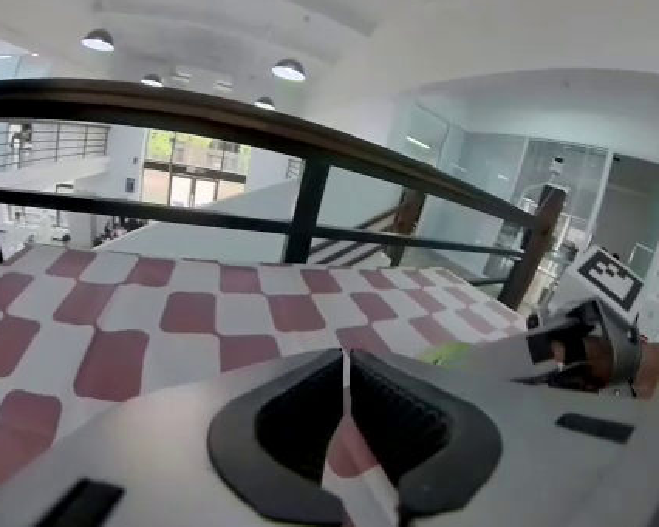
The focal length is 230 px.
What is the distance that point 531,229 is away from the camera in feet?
3.649

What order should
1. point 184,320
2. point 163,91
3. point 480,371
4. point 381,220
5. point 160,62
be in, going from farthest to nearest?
point 160,62
point 381,220
point 163,91
point 184,320
point 480,371

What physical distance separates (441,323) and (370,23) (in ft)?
16.235

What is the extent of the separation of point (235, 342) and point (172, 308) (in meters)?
0.096

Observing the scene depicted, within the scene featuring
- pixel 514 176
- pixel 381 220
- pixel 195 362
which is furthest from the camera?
pixel 514 176

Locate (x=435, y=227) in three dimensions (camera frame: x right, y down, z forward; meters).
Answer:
(2.146, -0.700, 4.409)

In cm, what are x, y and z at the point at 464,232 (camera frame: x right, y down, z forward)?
(245.1, -52.8, 380.9)

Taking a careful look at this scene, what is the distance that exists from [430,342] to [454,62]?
9.191ft

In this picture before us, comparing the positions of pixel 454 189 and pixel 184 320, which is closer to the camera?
pixel 184 320

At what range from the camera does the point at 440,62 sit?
72.77 inches

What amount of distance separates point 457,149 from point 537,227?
3.423m

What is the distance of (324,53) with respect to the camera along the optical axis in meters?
3.850

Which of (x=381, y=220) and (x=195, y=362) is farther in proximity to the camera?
(x=381, y=220)

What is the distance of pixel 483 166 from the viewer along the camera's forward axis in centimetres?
338.3

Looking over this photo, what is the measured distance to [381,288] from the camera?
0.467 metres

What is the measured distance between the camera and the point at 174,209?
0.427 meters

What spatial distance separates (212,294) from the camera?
1.023 feet

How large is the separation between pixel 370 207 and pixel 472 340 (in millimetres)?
2130

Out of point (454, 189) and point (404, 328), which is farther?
point (454, 189)

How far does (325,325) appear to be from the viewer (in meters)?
0.318

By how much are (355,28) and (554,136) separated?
3702 mm

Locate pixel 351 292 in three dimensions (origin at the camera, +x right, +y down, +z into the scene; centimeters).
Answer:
(4.0, 5.3, 42.0)

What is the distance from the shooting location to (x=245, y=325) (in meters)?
0.278
